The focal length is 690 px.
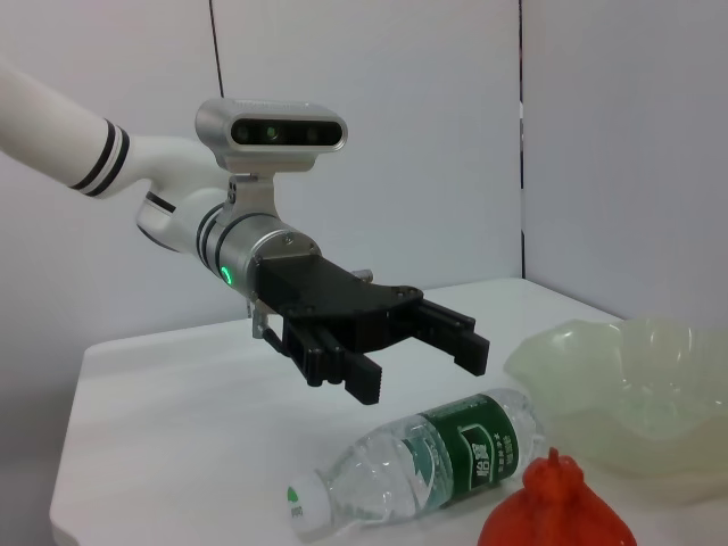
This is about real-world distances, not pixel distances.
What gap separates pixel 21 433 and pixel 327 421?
483mm

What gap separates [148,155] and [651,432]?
0.434m

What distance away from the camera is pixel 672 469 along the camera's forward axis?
437 millimetres

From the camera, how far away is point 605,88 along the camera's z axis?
78.3 cm

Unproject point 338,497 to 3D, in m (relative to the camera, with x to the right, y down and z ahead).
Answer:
(-0.020, 0.137, 0.425)

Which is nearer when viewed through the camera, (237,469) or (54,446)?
(237,469)

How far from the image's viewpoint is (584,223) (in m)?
0.857

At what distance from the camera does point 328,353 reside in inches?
13.41

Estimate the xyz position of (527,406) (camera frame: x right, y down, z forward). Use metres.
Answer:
(0.108, 0.092, 0.480)

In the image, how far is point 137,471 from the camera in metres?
0.538

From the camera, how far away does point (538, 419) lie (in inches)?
19.03

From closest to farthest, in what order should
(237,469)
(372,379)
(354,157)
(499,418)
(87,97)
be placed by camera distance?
1. (372,379)
2. (499,418)
3. (237,469)
4. (87,97)
5. (354,157)

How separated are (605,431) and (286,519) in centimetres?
21.6

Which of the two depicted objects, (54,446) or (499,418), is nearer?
(499,418)

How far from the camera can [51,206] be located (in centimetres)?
82.1

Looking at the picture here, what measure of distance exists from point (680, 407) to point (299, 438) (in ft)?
1.019

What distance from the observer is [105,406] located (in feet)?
2.179

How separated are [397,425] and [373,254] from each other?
51.8 cm

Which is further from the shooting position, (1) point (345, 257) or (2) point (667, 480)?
(1) point (345, 257)

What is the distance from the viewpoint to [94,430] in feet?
2.016

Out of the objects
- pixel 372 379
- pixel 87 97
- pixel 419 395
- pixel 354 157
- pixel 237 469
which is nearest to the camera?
pixel 372 379

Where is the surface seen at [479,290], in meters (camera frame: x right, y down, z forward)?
(0.151, 0.023, 0.963)

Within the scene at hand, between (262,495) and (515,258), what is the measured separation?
630 millimetres
